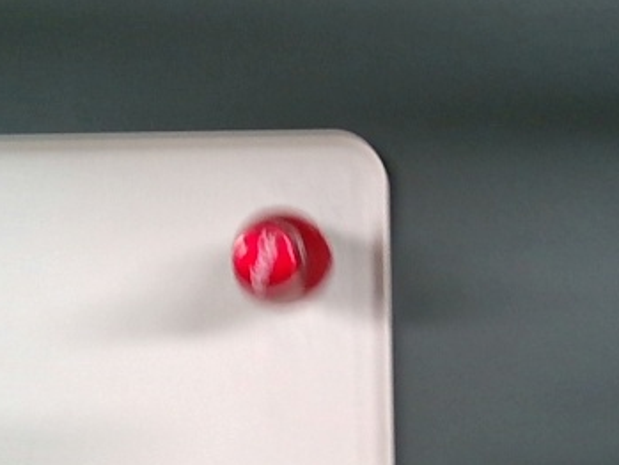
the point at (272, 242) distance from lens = 0.39 metres.
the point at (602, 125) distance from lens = 0.46 metres.
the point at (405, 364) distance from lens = 0.45 metres.
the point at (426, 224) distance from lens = 0.46 metres.
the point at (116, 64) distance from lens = 0.47 metres.
